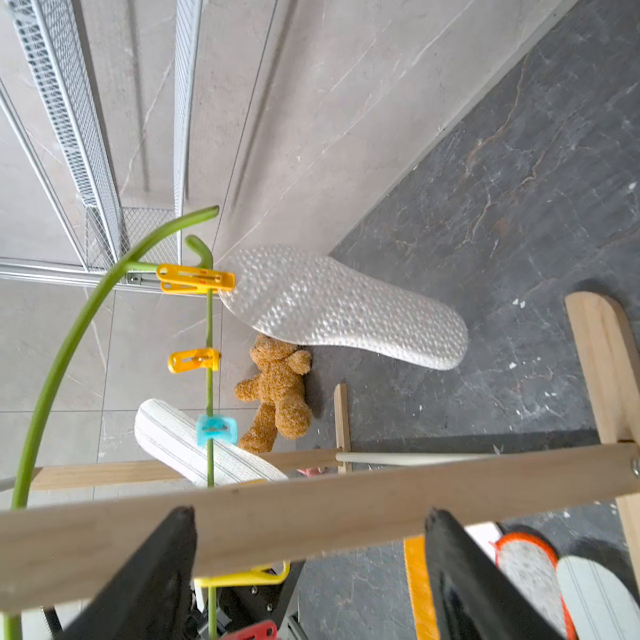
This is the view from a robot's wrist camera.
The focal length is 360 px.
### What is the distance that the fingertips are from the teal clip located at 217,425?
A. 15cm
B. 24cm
A.

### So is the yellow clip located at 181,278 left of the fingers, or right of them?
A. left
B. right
A.

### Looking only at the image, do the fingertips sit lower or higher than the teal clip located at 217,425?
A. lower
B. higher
A.

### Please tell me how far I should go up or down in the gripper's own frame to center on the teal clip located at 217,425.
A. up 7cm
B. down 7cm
B.

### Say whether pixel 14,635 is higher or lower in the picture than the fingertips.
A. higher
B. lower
B.

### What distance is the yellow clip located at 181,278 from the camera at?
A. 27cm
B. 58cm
A.

